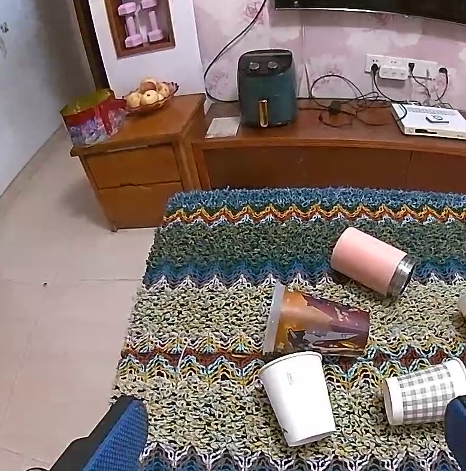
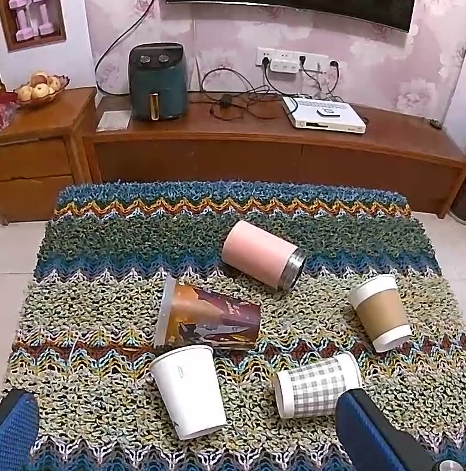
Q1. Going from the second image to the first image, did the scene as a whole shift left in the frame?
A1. no

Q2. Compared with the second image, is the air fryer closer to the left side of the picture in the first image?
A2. no

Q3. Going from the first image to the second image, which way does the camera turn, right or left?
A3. right

